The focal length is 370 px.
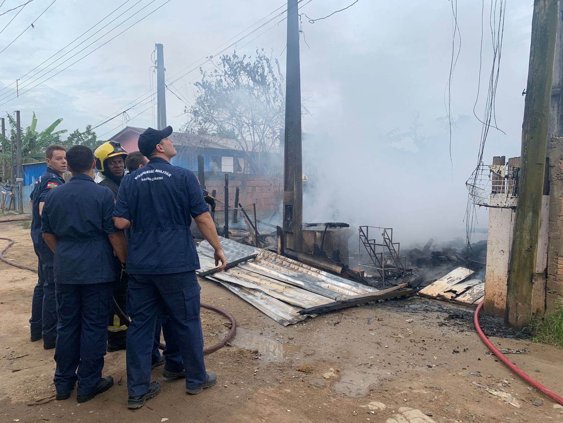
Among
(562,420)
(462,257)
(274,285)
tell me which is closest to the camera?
(562,420)

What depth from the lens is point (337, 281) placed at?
6.02 m

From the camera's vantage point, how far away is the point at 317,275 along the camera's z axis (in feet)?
20.6

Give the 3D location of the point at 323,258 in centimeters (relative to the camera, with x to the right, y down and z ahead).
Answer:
(82, 91, 716)

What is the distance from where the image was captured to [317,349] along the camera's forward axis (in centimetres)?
386

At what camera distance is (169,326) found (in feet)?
9.94

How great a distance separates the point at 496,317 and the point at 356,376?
278cm

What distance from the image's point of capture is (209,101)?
18422mm

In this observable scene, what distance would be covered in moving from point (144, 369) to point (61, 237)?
121cm

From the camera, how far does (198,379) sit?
288 cm

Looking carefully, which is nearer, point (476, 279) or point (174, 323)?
point (174, 323)

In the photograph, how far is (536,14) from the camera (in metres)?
4.23

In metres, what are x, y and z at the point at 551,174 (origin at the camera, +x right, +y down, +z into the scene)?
(3.20, -0.43, 4.32)

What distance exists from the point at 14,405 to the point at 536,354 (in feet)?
15.8

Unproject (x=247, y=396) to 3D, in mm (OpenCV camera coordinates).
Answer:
(-267, 1465, 2902)

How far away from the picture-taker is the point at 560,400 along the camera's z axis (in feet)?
9.37

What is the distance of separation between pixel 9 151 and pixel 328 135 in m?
20.8

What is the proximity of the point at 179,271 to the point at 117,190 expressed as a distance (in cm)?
158

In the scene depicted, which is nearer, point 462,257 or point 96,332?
point 96,332

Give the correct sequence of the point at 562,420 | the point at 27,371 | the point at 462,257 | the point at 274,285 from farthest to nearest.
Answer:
the point at 462,257 → the point at 274,285 → the point at 27,371 → the point at 562,420

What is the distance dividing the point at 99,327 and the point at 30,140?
25.4m

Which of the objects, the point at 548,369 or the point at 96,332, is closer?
the point at 96,332

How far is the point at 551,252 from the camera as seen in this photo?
4336 millimetres
